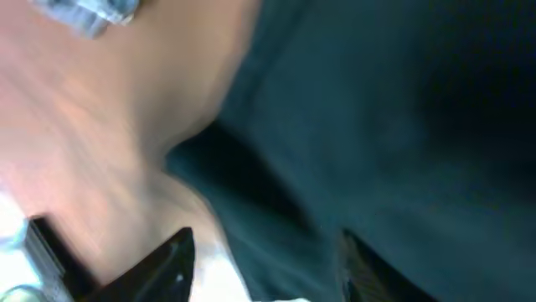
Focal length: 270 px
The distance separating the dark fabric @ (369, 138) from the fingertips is 4.0 inches.
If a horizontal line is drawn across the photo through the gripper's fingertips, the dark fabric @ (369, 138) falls above it.
